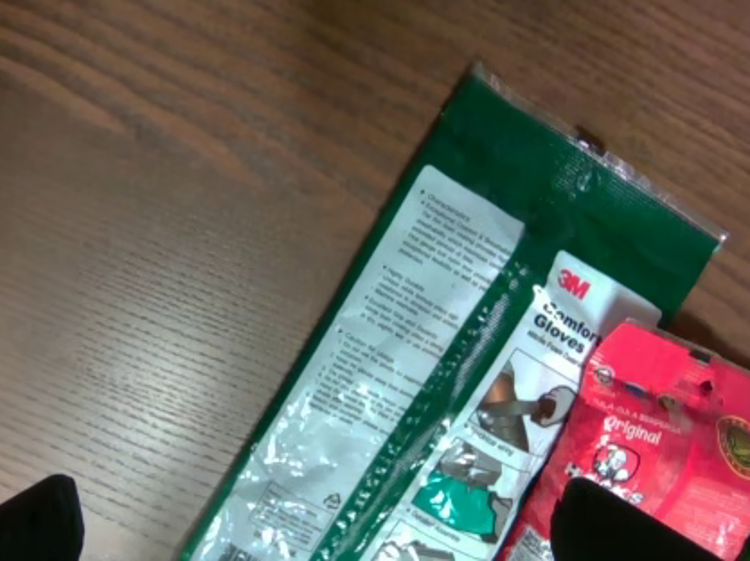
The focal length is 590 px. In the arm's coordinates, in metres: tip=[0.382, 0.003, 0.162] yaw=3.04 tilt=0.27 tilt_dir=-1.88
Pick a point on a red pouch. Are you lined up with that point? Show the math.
Red pouch: pixel (682, 436)
Spot straight below the gripper: (284, 304)
Error right in the picture ≈ 0.171 m
Error up in the picture ≈ -0.051 m
Picture right, in the arm's axes = (cos(yaw), sin(yaw)) = (cos(3.04), sin(3.04)) = (-0.995, 0.101)
Picture up, in the arm's axes = (-sin(yaw), cos(yaw)) = (-0.101, -0.995)
Move = error right × picture right + error up × picture up = 0.171 × (-0.995, 0.101) + (-0.051) × (-0.101, -0.995) = (-0.165, 0.068) m
Goal = tip + move = (0.382, 0.003) + (-0.165, 0.068) = (0.217, 0.071) m
Distance to move = √((-0.165)² + 0.068²) = 0.178 m
Lined up (within 0.02 m)? 0.178 ≥ 0.02, so no
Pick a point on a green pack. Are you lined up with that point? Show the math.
Green pack: pixel (527, 249)
Spot straight below the gripper: (284, 304)
Error right in the picture ≈ 0.105 m
Error up in the picture ≈ 0.027 m
Picture right, in the arm's axes = (cos(yaw), sin(yaw)) = (cos(3.04), sin(3.04)) = (-0.995, 0.101)
Picture up, in the arm's axes = (-sin(yaw), cos(yaw)) = (-0.101, -0.995)
Move = error right × picture right + error up × picture up = 0.105 × (-0.995, 0.101) + 0.027 × (-0.101, -0.995) = (-0.107, -0.016) m
Goal = tip + move = (0.382, 0.003) + (-0.107, -0.016) = (0.275, -0.013) m
Distance to move = √((-0.107)² + (-0.016)²) = 0.108 m
Lined up (within 0.02 m)? 0.108 ≥ 0.02, so no
